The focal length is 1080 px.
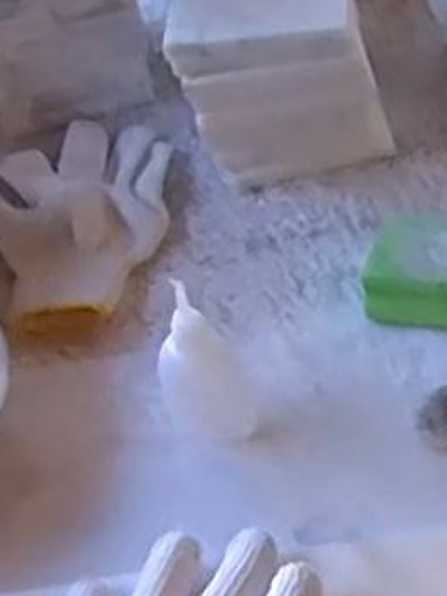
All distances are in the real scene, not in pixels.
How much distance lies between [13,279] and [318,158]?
0.627ft

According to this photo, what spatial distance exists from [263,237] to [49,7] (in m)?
0.203

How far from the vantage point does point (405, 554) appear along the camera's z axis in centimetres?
46.6

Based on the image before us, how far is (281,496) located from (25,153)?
0.968 feet

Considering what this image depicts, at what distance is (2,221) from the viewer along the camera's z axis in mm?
644

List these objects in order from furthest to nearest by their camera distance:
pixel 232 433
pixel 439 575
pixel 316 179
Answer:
pixel 316 179 > pixel 232 433 > pixel 439 575

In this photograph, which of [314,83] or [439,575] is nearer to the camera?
[439,575]

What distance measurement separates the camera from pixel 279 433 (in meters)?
0.526

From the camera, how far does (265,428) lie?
52.9 centimetres

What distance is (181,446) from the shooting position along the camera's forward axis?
0.533m

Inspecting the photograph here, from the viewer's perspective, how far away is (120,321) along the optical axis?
601mm

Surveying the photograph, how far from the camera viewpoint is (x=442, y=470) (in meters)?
0.492

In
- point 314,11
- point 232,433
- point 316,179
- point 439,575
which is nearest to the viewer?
point 439,575

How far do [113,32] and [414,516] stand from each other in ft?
1.251

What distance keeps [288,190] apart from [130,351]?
0.144m

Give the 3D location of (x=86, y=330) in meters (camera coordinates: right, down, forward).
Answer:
(-0.073, 0.017, 0.600)

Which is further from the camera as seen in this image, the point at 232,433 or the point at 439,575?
the point at 232,433

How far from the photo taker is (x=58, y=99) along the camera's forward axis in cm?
70.9

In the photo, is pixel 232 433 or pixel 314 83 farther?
pixel 314 83

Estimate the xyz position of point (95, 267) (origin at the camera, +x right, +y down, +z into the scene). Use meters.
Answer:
(-0.072, -0.018, 0.624)

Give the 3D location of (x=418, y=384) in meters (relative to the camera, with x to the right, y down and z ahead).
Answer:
(0.095, 0.042, 0.526)

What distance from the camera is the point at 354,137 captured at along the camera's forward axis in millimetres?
647
